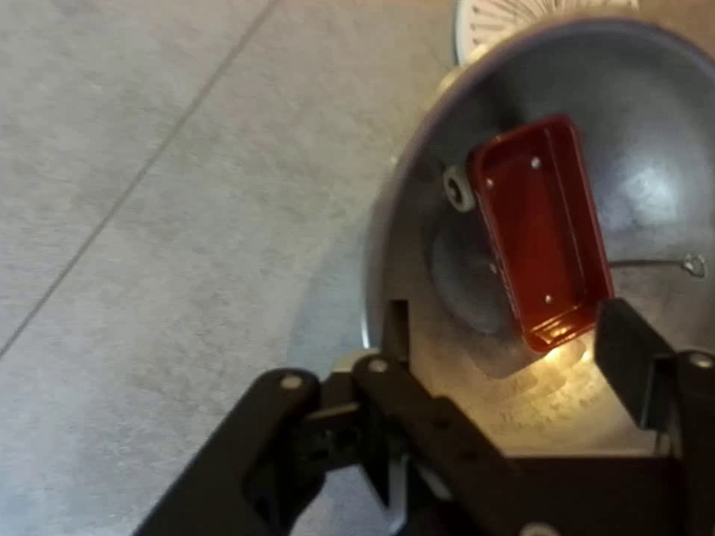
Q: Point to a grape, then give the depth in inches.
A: not in frame
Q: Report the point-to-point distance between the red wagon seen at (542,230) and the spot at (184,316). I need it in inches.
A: 6.4
